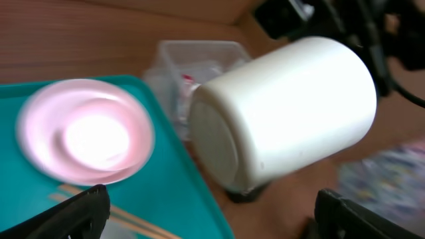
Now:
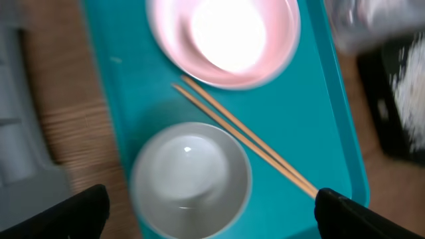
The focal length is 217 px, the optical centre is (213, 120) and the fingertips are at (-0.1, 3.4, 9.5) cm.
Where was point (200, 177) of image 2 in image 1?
out of view
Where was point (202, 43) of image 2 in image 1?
[79, 153]
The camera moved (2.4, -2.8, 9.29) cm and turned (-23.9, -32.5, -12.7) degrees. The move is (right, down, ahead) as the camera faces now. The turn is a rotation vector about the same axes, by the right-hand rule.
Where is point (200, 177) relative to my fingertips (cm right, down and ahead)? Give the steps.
Same point in image 1: out of view, so can't triangulate
Depth by eye ≈ 26.4 cm
Right of the camera = (x - centre x) · depth / focal length = (200 - 213) · 26.4 / 217 = -1.6 cm
Down from the camera = (y - centre y) · depth / focal length = (177 - 120) · 26.4 / 217 = 6.9 cm
From the fingertips = (right, down, depth) - fingertips = (-1.6, 6.9, 26.4) - (-0.1, 3.4, 9.5) = (-1.5, 3.5, 16.9) cm
If I closed now, would that point be between the fingertips? no
